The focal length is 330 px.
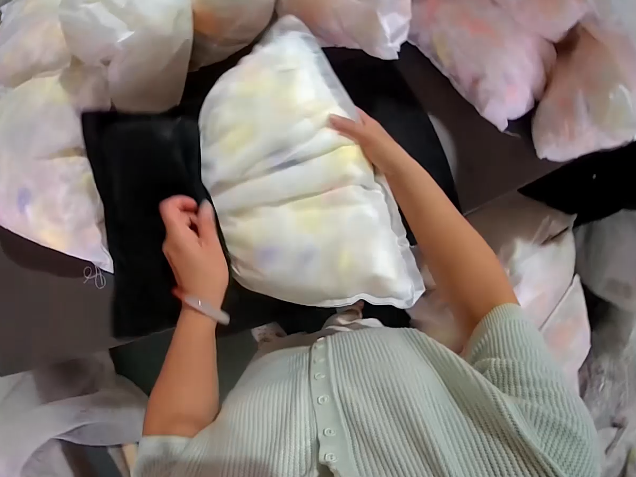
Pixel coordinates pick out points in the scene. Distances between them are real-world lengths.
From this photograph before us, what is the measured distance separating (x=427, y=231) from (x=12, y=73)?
2.560ft

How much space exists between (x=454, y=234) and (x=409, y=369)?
0.156m

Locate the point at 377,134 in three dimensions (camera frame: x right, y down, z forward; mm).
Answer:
(77, -126, 387)

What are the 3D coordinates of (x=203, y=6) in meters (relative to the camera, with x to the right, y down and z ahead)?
(-0.162, -0.380, 0.408)

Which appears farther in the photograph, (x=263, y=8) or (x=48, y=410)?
(x=48, y=410)

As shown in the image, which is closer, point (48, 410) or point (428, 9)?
point (428, 9)

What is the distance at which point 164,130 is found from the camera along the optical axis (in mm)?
362

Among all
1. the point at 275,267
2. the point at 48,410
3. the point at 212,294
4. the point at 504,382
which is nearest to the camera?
the point at 504,382

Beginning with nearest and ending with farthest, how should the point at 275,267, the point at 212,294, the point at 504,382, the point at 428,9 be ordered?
the point at 504,382 < the point at 212,294 < the point at 275,267 < the point at 428,9

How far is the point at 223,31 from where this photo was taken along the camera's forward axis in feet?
1.495

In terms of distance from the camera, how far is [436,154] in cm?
56.6

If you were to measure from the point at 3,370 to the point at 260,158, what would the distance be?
822mm

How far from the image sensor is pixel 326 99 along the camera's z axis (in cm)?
38.5

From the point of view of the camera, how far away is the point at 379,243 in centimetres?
36.4

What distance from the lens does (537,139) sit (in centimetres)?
56.1

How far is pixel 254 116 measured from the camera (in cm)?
35.5

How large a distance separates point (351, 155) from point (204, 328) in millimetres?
254

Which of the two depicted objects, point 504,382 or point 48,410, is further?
point 48,410

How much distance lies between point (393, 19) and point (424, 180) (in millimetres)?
257

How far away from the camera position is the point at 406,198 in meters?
0.384

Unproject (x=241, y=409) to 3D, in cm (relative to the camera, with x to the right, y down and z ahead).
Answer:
(-6.9, 17.0, 28.7)

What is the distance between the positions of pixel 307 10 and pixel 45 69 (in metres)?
0.494

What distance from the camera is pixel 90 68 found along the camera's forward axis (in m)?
0.368
